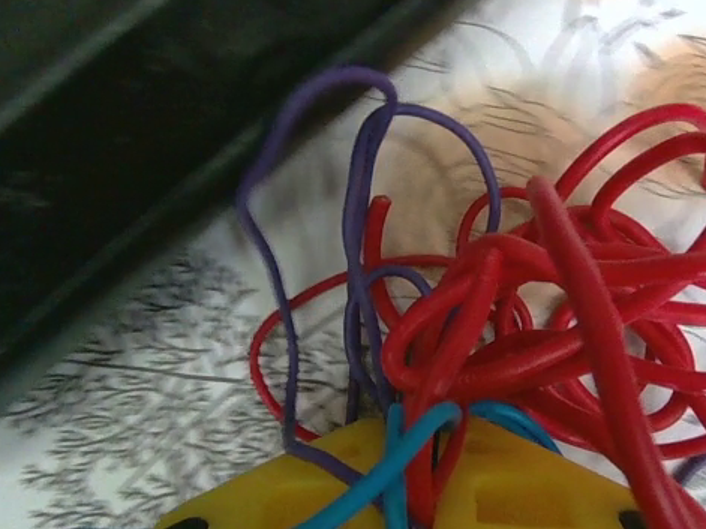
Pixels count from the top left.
What's the z-distance of pixel (667, 162) from the camera (cm)?
Answer: The estimated depth of pixel (667, 162) from the camera is 10.0 cm.
What's the z-distance of the black bin seen at (141, 56) from the camera (cm)?
Answer: The estimated depth of the black bin seen at (141, 56) from the camera is 6.4 cm.
What's the z-distance of pixel (609, 38) from the camera (cm)?
Answer: The estimated depth of pixel (609, 38) from the camera is 10.1 cm.
What's the z-distance of pixel (57, 228) from the camera (cm)?
Answer: The estimated depth of pixel (57, 228) from the camera is 6.8 cm.
What's the z-distance of pixel (215, 408) from the camera (cm)?
Answer: The estimated depth of pixel (215, 408) from the camera is 10.2 cm.
What's the z-distance of pixel (114, 361) from the camera (cm)?
Answer: The estimated depth of pixel (114, 361) from the camera is 10.3 cm.
